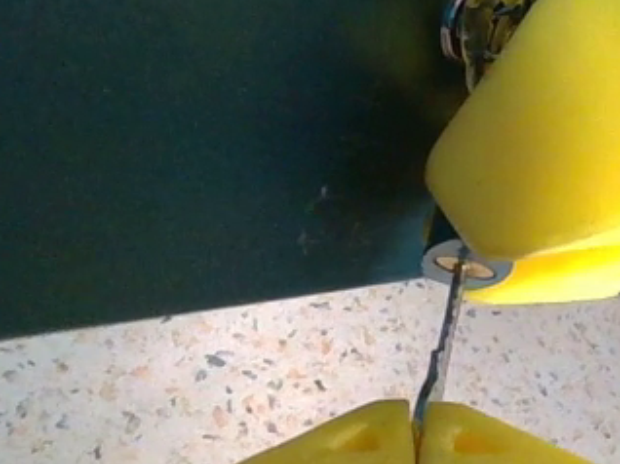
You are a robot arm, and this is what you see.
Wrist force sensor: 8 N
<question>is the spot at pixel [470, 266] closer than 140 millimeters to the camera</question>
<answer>Yes</answer>
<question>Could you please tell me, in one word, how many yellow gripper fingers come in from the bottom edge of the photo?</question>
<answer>Two</answer>
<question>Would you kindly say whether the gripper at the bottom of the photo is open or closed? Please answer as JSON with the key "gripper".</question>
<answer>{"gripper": "closed"}</answer>
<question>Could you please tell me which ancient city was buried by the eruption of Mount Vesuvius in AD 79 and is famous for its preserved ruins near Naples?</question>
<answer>Pompeii</answer>
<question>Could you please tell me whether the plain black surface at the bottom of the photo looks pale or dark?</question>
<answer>It's pale and speckled, not plain black.</answer>
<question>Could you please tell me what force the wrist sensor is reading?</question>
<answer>The wrist force sensor is reading 8 N.</answer>
